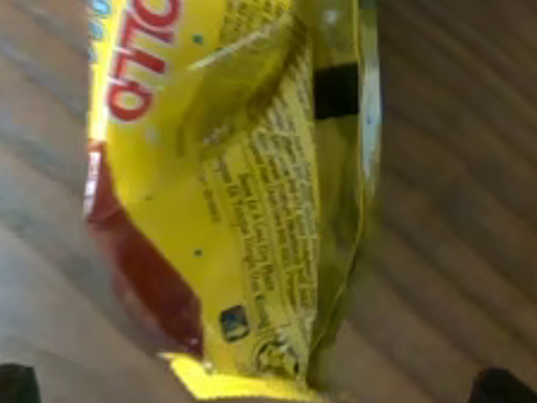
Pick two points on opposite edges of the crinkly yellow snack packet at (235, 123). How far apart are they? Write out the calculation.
Physical span ≈ 5.2 cm
Edges: (89, 128), (377, 119)
Apparent span = √((377 - 89)² + (128 - 119)²) = 288 px
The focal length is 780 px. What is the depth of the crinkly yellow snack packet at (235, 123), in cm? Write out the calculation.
Distance from the camera = focal length · physical span / apparent span = 780 · 5.2 / 288 = 14.1 cm
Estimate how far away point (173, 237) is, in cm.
13.4
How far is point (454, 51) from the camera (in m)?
0.172
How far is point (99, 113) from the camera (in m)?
0.132
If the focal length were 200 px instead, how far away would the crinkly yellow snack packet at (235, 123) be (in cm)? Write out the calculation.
Distance from the camera = focal length · physical span / apparent span = 200 · 5.2 / 288 = 3.6 cm
